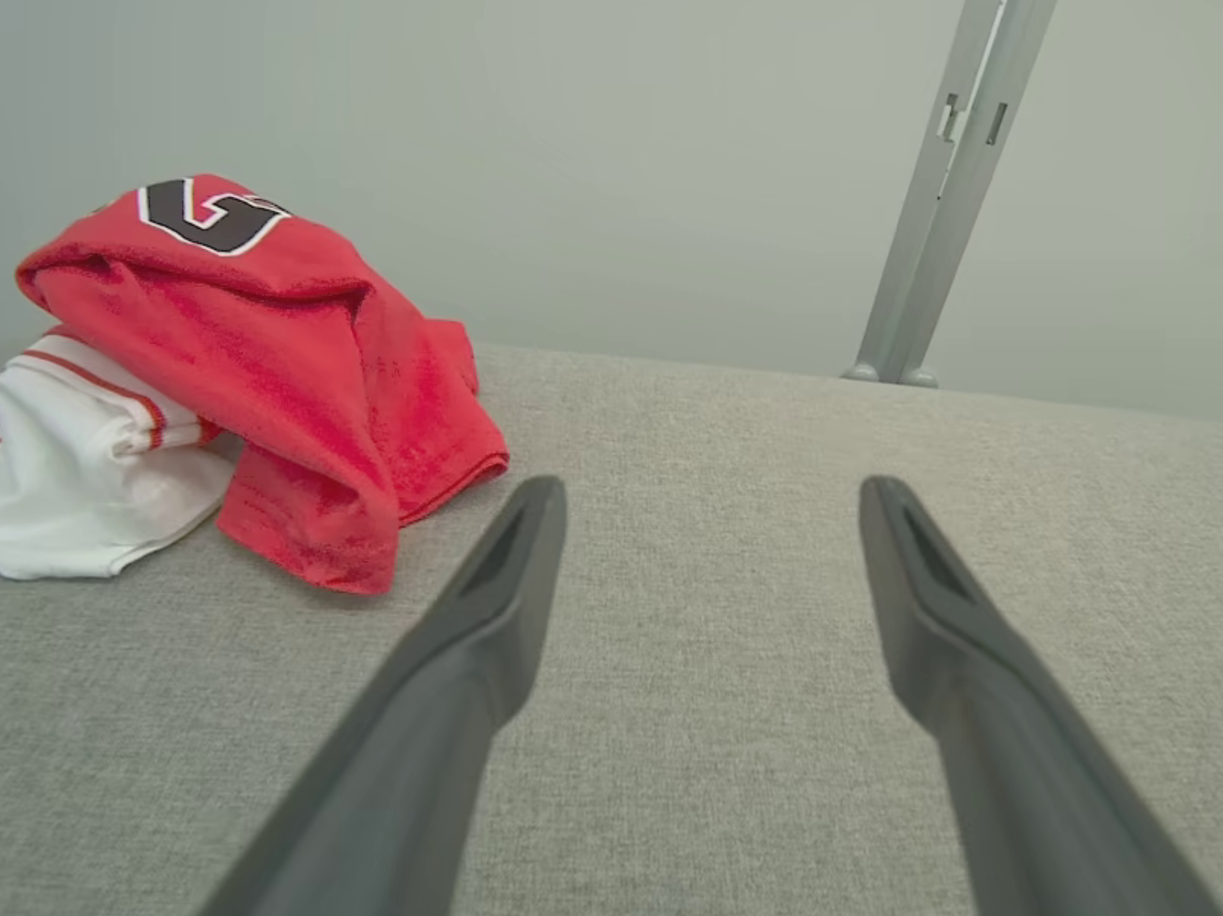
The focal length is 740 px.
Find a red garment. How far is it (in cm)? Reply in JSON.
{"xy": [198, 282], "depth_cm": 25.5}
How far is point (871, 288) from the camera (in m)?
0.72
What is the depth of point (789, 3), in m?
0.58
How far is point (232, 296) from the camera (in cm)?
25.9
